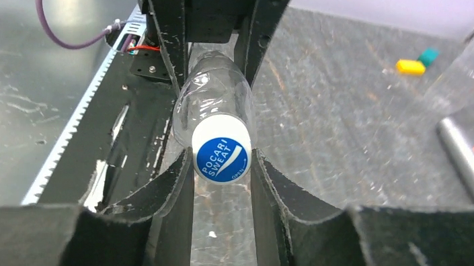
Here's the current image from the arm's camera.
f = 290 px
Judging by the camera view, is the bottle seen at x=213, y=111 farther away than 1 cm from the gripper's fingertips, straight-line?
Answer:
Yes
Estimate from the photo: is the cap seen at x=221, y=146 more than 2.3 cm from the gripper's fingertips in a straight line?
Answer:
No
